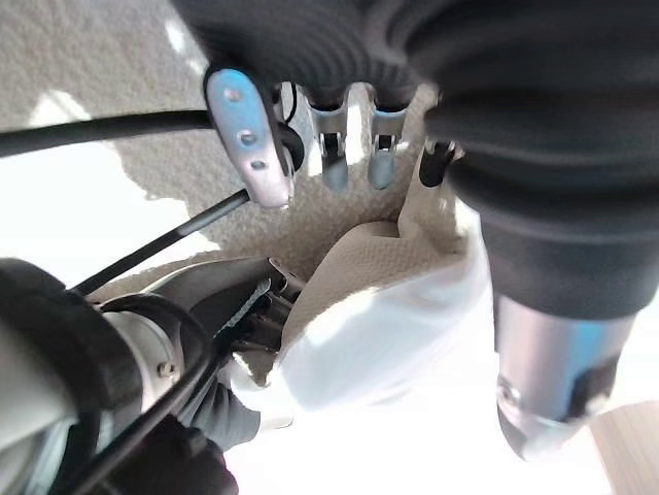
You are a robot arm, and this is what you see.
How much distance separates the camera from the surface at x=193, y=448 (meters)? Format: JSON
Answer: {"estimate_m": 0.111}
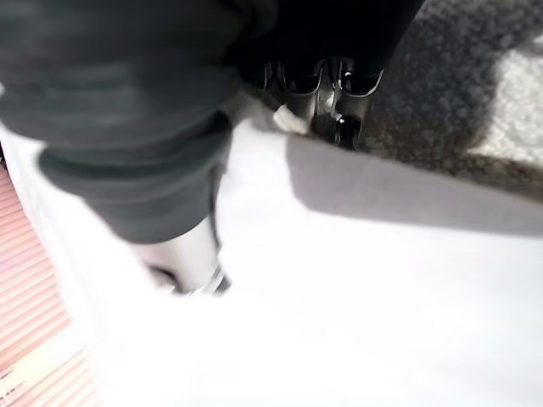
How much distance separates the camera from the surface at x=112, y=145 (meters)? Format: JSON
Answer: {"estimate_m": 0.067}
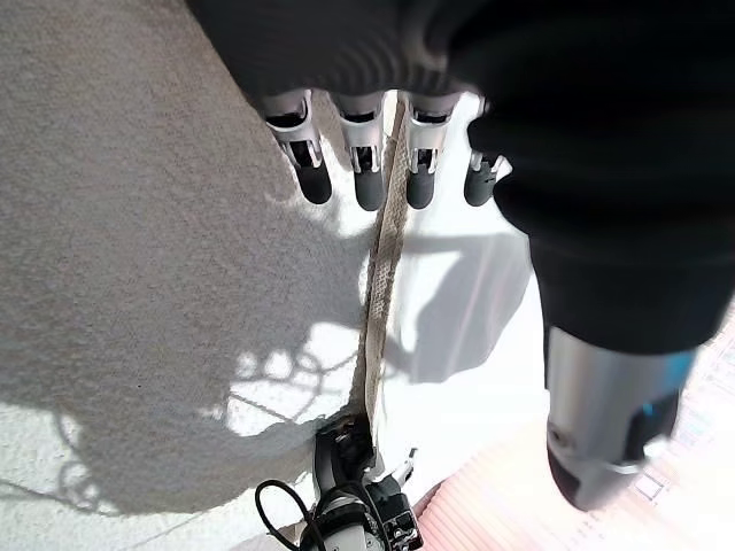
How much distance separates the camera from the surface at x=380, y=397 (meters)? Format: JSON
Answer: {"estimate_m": 0.382}
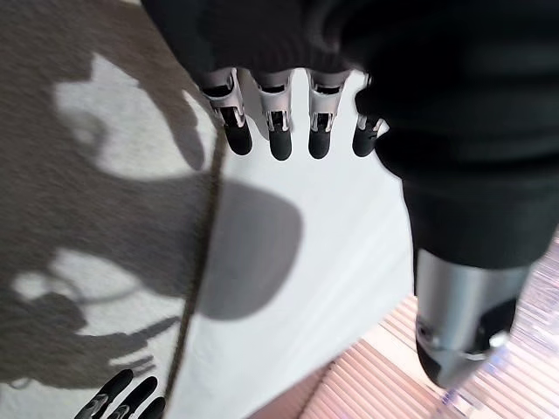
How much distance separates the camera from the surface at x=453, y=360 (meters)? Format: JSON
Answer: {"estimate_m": 0.088}
